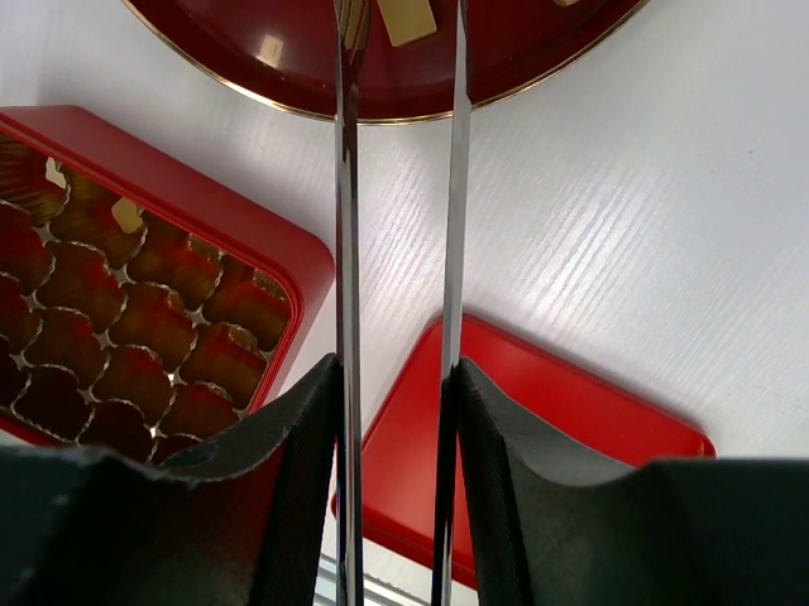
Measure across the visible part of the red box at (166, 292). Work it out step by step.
Actual size ≈ 17.2 cm
Opposite edges: (166, 155), (166, 448)
Size in the image = 448 - 155 = 293 px
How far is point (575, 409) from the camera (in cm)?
29.0
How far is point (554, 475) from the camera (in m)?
0.07
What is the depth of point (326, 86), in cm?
23.6
